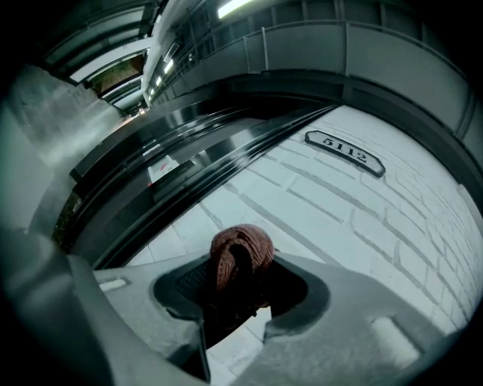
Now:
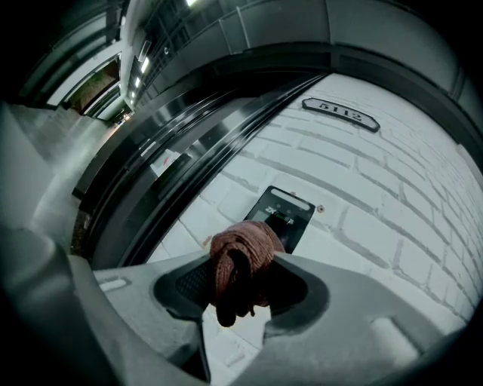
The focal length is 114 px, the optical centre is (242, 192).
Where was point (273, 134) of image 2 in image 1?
[265, 168]
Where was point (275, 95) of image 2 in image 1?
[281, 122]
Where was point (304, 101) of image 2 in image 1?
[308, 133]
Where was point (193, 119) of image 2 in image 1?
[203, 129]
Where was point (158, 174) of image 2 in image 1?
[153, 178]
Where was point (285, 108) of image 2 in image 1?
[287, 139]
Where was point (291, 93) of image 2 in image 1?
[297, 123]
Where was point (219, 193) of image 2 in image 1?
[191, 227]
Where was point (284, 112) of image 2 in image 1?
[284, 143]
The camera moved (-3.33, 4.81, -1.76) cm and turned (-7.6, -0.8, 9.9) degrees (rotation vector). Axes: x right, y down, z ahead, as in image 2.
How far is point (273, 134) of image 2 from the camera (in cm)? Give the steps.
In image 1: (265, 168)
Lens distortion: too large to triangulate
Depth by eye ≈ 25.9 cm
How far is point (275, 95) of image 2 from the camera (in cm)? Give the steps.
In image 1: (281, 122)
Lens distortion: too large to triangulate
Depth by eye ≈ 31.4 cm
